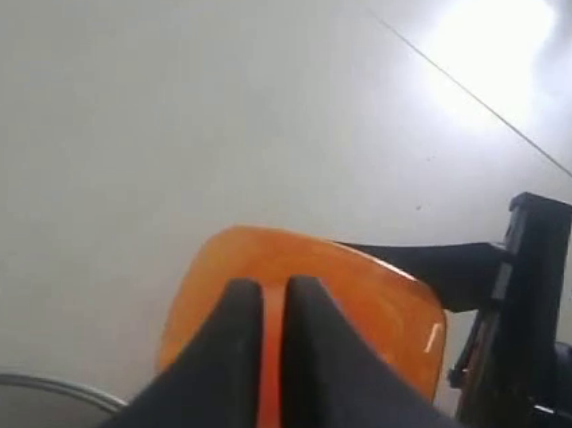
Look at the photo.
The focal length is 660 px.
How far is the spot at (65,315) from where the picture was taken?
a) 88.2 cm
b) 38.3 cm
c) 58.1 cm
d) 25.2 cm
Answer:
b)
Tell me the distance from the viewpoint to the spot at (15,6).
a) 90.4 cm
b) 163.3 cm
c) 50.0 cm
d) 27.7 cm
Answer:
c)
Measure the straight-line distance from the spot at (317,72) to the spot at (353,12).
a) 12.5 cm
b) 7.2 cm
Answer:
a)
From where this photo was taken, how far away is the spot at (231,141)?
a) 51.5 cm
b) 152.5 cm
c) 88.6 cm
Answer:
a)
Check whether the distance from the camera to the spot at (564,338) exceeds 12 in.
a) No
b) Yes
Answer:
b)
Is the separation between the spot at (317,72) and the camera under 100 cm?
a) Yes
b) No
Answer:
a)
